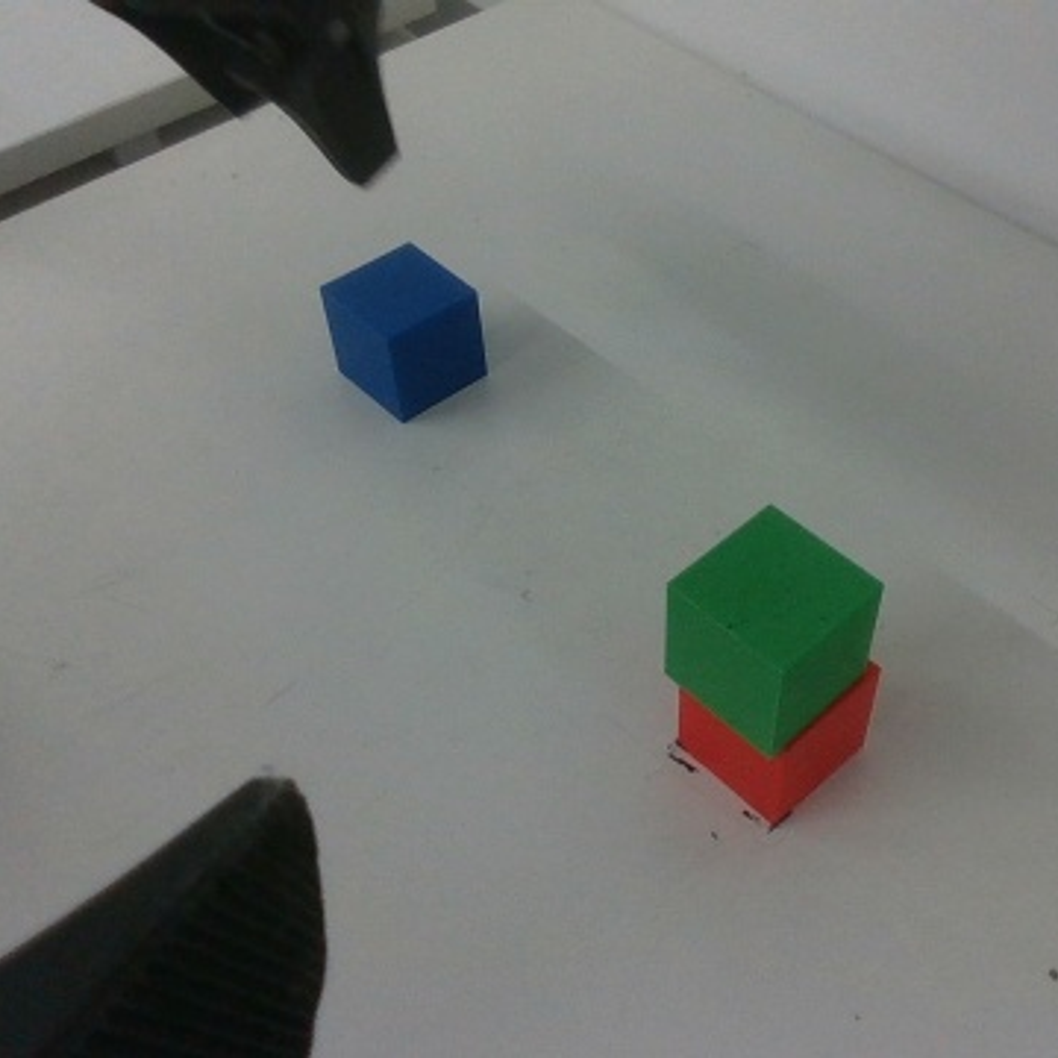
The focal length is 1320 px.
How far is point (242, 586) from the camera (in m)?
0.547
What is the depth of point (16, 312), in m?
0.661
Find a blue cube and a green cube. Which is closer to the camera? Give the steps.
Blue cube: at (404, 307), depth ≈ 58.4 cm
Green cube: at (777, 601), depth ≈ 41.9 cm
Comparison: 41.9 < 58.4
Closer to the camera: green cube
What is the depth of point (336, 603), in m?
0.542
